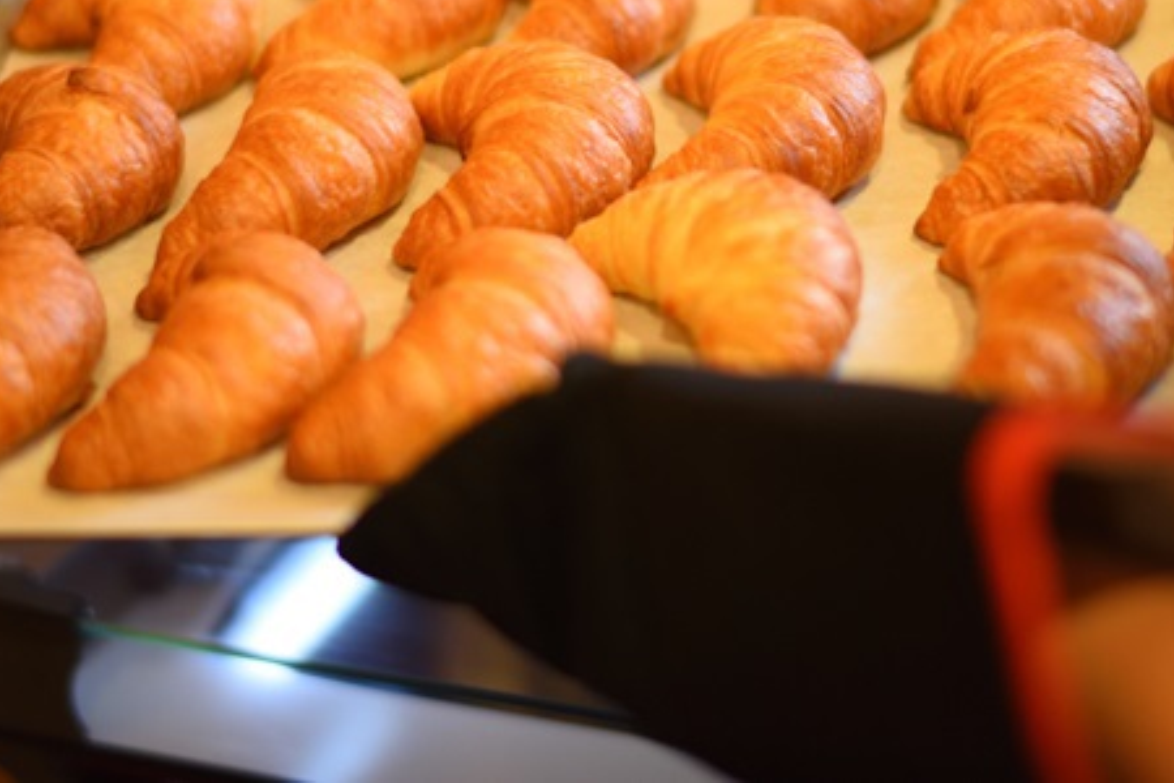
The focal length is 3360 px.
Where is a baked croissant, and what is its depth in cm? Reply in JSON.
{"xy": [455, 356], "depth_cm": 115.4}
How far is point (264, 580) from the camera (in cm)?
127.2
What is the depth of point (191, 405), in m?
1.169
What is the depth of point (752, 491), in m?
1.000
